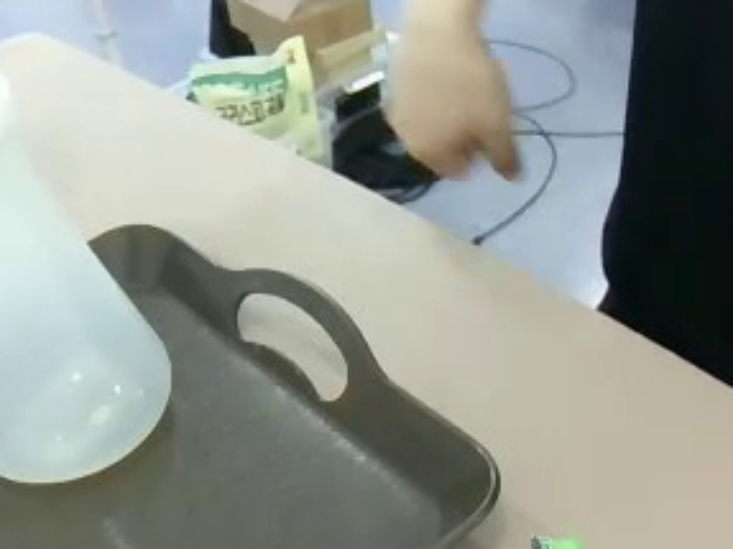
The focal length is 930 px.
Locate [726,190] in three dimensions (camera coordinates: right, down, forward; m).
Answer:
(0.184, -0.045, 0.447)

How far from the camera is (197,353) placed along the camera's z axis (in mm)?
450

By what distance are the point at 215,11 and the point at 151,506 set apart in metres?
2.254

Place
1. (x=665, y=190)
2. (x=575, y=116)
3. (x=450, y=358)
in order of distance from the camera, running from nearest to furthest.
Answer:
(x=450, y=358) → (x=665, y=190) → (x=575, y=116)

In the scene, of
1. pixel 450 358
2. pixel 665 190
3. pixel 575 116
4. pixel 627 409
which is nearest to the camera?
pixel 627 409

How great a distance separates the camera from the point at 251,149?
2.022 ft

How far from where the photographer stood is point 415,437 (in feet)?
1.231

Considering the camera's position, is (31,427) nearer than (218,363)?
Yes

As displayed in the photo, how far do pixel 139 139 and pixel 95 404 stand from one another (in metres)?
0.315

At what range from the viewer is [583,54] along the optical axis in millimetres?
2690

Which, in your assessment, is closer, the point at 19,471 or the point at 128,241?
the point at 19,471

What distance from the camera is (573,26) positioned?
285.1 centimetres

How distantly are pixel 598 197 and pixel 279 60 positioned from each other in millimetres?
787

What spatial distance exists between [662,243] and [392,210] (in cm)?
15.7

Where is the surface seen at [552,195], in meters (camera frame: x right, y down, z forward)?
(0.432, -0.186, 2.113)

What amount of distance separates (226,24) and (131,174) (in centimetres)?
195.5

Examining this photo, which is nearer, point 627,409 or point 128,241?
point 627,409

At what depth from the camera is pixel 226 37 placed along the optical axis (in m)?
2.473

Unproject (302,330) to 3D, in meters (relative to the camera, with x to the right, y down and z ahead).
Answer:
(-0.031, 0.027, 0.447)

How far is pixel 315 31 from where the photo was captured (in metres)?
2.193

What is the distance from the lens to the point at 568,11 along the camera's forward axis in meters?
2.960

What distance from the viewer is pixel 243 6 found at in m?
2.322

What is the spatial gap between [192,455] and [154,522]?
0.038 m
